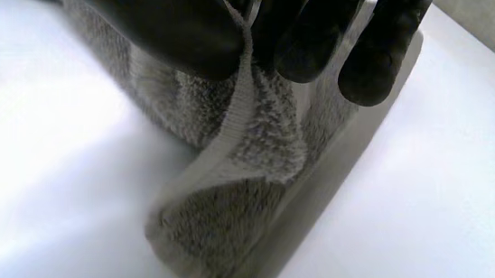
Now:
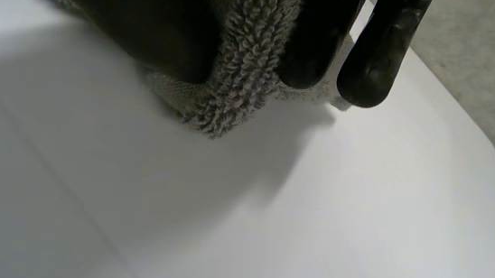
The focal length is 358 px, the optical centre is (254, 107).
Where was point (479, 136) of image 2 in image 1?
out of view
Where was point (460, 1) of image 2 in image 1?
out of view
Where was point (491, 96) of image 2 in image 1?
out of view
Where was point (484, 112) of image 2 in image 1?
out of view
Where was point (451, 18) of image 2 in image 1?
out of view
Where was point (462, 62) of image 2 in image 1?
out of view
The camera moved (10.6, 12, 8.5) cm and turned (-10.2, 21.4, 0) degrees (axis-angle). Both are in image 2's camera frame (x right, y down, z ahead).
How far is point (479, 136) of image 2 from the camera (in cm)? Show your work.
In image 1: out of view, so can't triangulate
Depth ≈ 49.8 cm
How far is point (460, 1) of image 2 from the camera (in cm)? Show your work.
In image 1: out of view, so can't triangulate
Depth ≈ 50.0 cm
